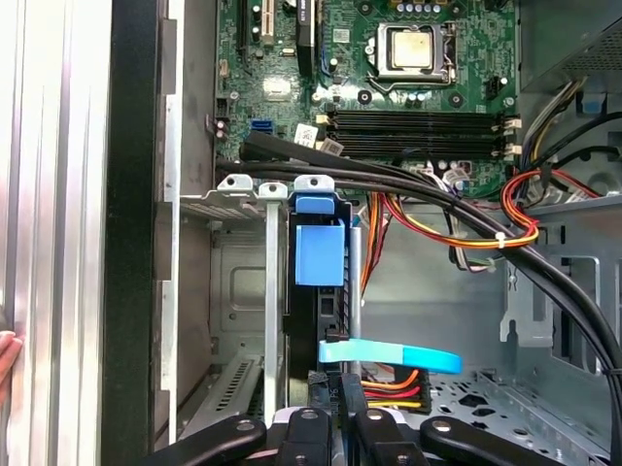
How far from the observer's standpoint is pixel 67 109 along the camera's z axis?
1.063ft

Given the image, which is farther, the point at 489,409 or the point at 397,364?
the point at 489,409

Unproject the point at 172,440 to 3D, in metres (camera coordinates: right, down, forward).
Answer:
(-0.056, 0.082, 0.153)

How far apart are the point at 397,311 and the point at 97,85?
0.318 m

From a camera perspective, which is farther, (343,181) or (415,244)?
(415,244)

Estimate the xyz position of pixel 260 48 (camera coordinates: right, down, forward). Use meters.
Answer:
(-0.041, -0.154, 0.310)

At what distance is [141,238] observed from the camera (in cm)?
14.9

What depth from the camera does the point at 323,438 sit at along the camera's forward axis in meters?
0.098

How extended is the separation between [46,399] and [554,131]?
48.1cm

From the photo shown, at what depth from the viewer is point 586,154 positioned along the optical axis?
1.050ft

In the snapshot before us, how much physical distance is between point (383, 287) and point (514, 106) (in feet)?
0.604

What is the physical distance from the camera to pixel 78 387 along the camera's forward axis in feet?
1.048

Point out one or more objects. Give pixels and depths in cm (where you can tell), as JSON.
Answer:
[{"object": "cables", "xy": [408, 223]}, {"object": "disk", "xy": [320, 256], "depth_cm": 16.6}, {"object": "cage", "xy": [238, 204]}]

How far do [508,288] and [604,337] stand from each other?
7.4 centimetres

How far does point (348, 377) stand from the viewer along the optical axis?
0.146 metres

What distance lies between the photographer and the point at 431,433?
0.102m

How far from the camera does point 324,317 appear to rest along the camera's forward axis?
17.2cm

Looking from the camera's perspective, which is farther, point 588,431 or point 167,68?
point 588,431
